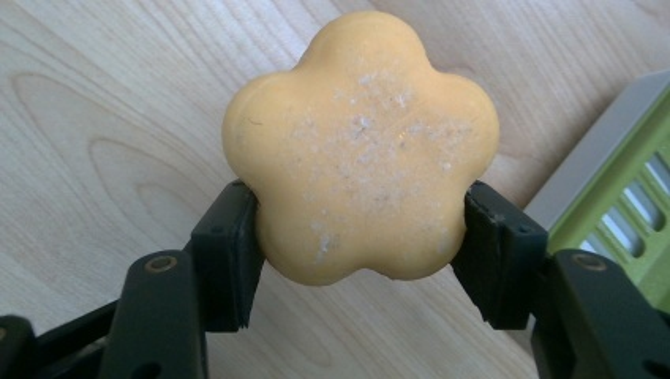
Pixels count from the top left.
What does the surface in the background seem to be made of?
It seems to be made of light-coloured wood or a wood-look laminate.

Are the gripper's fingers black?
Yes, the gripper's fingers are black.

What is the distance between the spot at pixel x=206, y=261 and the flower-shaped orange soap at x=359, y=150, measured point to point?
roughly 3.8 cm

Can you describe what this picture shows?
A black two-fingered gripper holds a yellow-orange, flower-shaped object with whitish marks above a pale wood-grain surface, with part of a green and grey slotted object at the right.

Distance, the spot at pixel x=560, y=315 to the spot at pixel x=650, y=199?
roughly 15.0 cm

